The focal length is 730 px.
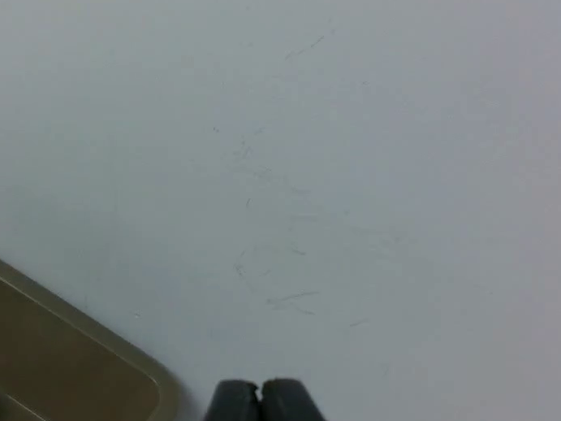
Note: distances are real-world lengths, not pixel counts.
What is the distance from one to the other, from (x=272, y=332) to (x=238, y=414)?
39.3 centimetres

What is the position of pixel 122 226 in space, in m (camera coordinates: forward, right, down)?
(0.479, -0.104, 0.010)

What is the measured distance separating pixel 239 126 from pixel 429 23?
0.380ft

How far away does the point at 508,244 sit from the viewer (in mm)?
388

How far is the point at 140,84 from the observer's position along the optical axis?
40.8 cm

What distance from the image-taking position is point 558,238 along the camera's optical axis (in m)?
0.377

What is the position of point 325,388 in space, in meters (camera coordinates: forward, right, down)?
(0.503, 0.031, 0.122)

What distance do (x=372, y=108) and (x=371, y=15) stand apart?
0.152 feet

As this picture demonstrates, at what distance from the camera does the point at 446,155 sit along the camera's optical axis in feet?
1.214

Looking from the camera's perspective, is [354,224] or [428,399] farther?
[428,399]

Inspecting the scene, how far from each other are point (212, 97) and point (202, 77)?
0.040 feet

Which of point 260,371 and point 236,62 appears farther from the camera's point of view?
point 260,371

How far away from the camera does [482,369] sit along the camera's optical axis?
44.5cm

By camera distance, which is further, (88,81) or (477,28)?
(88,81)

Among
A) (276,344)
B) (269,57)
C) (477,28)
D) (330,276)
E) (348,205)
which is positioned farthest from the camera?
(276,344)

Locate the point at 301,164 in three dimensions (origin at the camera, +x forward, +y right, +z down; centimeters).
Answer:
(40.2, 1.1, -2.5)

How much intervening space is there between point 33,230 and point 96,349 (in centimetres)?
9.5

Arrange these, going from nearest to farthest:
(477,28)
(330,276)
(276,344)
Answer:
1. (477,28)
2. (330,276)
3. (276,344)

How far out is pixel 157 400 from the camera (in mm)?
491

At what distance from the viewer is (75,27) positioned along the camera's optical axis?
40.1 cm

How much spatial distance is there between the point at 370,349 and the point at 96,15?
10.14 inches

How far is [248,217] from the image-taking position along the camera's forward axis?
0.438 m

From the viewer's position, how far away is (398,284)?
0.429m
